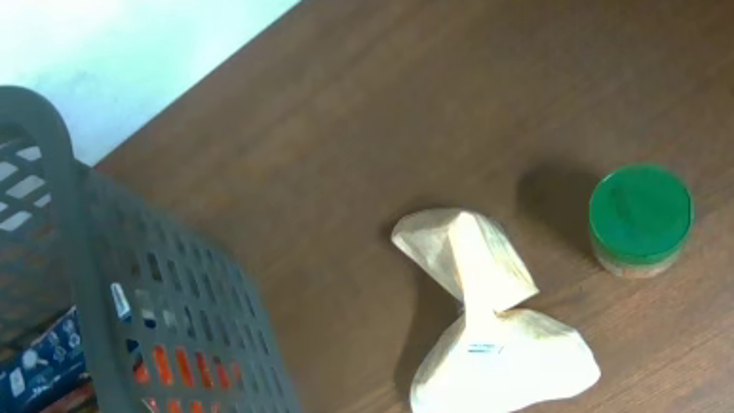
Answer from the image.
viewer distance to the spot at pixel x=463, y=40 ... 23.2 in
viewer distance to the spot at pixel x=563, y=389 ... 17.7 in
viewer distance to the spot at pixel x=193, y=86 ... 27.3 in
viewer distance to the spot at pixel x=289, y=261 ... 23.2 in
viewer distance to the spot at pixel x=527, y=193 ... 20.7 in
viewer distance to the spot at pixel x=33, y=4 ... 20.8 in
